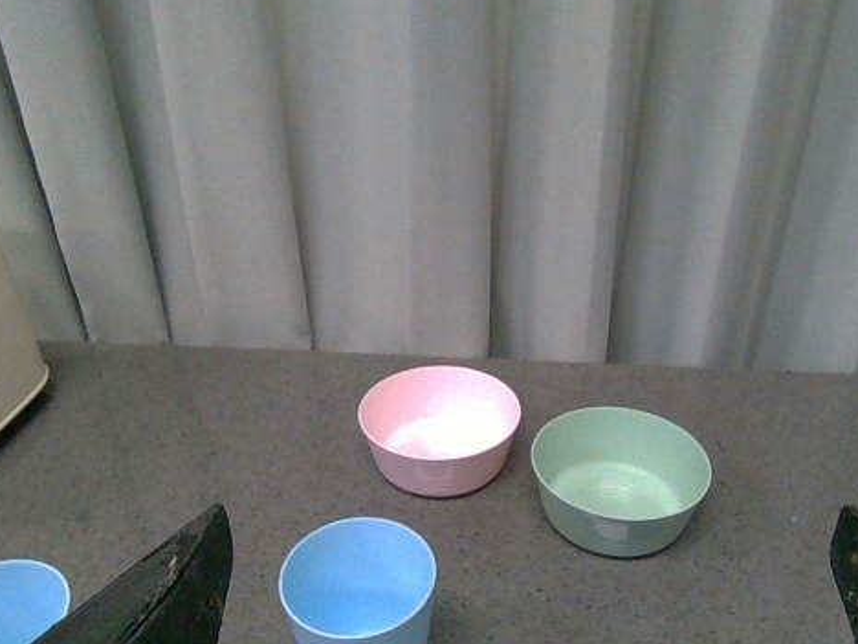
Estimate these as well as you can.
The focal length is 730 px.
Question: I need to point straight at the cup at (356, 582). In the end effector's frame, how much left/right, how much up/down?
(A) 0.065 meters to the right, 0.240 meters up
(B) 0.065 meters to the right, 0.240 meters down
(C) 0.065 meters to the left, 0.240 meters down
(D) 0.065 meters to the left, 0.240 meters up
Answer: C

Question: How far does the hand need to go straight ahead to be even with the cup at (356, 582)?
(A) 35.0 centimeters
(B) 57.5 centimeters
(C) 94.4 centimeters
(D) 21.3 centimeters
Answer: D

